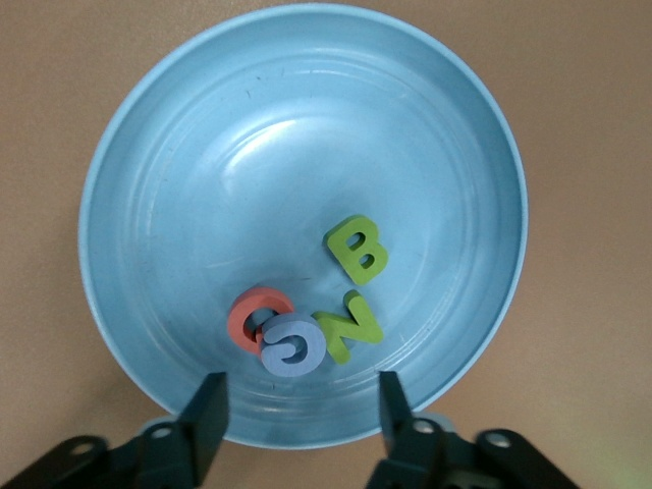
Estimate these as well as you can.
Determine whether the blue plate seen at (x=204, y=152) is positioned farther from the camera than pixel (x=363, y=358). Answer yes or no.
No.
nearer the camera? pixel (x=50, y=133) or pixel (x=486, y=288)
Pixel (x=50, y=133).
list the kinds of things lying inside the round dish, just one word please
letters
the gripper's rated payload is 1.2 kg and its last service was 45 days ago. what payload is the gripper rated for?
the gripper is rated for a payload of 1.2 kg.
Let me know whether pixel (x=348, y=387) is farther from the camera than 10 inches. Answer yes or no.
No.
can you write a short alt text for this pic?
a few colorful toy letters sit in a round blue dish on a brown surface, with black gripper fingers at the bottom edge.
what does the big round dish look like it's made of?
shiny plastic
